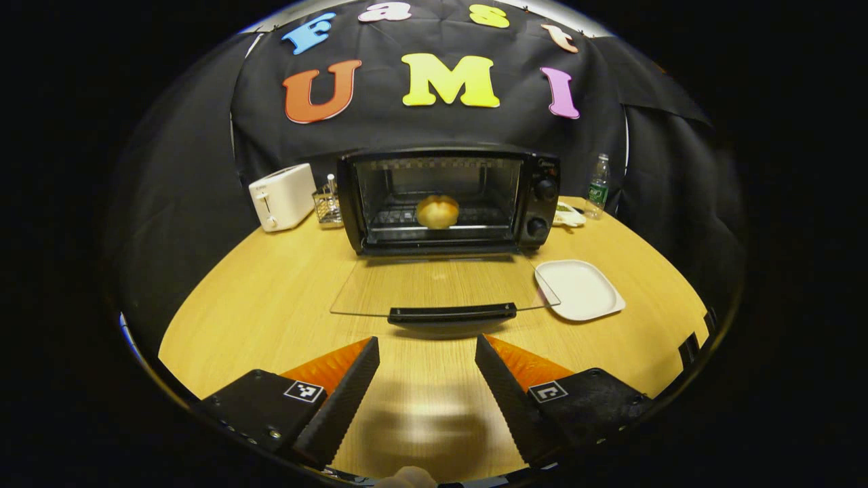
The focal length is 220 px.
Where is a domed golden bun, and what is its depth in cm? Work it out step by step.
Pixel: (438, 207)
Edge pixels: (416, 212), (458, 212)
Apparent span = 458 − 416 = 42 px
True span ≈ 6.5 cm
Distance = focal length × true span / apparent span = 220 × 6.5 / 42 = 34.0 cm
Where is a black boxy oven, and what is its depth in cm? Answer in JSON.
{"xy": [498, 178], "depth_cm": 38.7}
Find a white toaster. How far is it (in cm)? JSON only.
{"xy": [281, 192], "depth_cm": 41.1}
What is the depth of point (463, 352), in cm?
21.6
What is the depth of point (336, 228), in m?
0.484
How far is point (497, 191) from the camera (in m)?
0.405
